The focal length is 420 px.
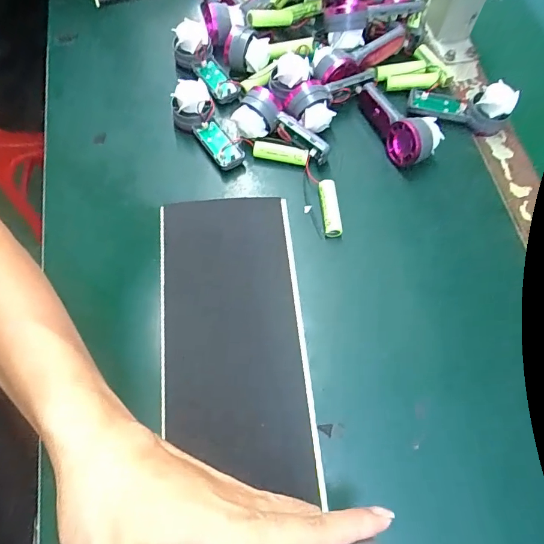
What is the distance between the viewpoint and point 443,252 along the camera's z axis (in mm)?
362

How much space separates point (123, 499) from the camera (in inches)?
7.54

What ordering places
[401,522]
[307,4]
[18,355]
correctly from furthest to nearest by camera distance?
[307,4], [401,522], [18,355]

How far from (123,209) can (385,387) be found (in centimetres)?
26.2

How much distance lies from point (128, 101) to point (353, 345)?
0.328 meters

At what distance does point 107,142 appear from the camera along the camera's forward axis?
0.403 metres

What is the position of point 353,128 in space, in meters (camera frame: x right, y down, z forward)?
(0.079, -0.138, 0.405)

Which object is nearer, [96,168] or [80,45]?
[96,168]

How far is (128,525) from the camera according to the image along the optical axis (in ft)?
0.609

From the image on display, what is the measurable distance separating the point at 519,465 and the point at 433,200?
8.64 inches

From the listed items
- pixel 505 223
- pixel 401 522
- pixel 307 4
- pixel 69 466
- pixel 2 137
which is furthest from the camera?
pixel 2 137

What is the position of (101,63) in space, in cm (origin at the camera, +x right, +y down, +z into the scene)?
(-18.4, -22.5, 45.5)

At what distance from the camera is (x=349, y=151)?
0.397 m

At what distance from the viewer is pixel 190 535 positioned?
18.7 cm

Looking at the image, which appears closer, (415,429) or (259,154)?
(415,429)

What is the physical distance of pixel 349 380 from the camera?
0.315m

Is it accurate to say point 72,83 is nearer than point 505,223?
No

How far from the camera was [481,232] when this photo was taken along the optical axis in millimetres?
369

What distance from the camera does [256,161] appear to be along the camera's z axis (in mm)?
392

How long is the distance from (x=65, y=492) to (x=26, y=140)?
30.32 inches

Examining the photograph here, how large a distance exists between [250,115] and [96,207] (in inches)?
6.25

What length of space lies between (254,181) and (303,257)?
86mm

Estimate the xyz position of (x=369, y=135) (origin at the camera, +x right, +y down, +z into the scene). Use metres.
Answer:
(0.093, -0.130, 0.403)
